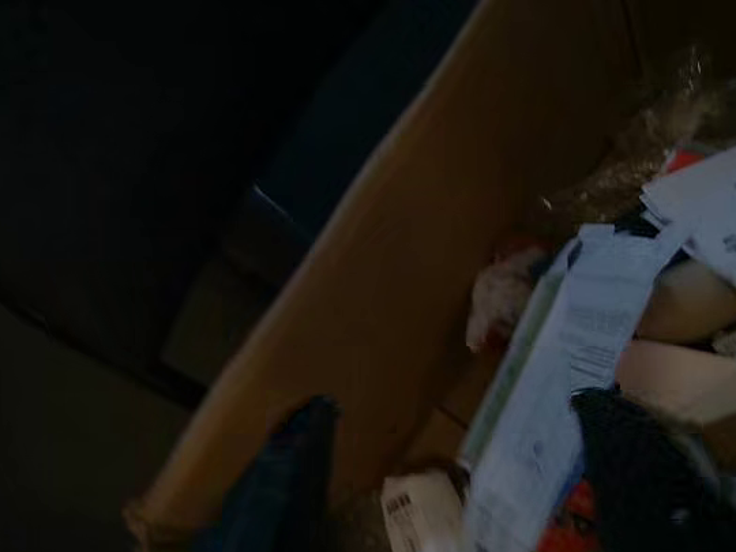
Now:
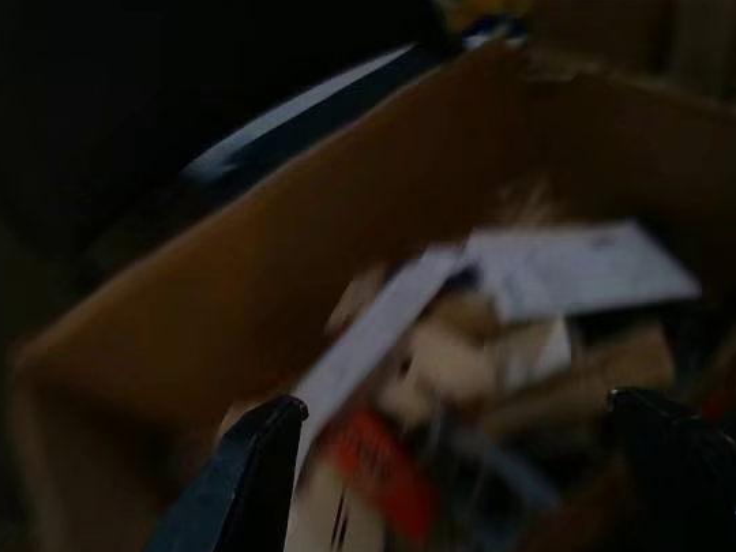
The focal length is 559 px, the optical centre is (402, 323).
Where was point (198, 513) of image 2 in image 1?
on the gripper
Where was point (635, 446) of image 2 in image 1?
on the gripper
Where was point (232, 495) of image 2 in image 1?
on the gripper
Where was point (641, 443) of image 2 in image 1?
on the gripper
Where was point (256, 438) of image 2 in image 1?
on the gripper
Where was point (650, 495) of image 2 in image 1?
on the gripper
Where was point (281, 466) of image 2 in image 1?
on the gripper
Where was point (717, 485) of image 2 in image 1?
on the gripper
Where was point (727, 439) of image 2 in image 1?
on the gripper
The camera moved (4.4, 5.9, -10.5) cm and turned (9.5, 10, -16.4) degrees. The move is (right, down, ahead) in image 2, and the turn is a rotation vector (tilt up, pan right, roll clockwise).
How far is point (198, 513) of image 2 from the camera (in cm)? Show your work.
Match in image 1: it moves with the camera, so can't triangulate
Depth by eye ≈ 7.1 cm
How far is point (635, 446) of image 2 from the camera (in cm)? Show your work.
Match in image 1: it moves with the camera, so can't triangulate
Depth by eye ≈ 9.9 cm
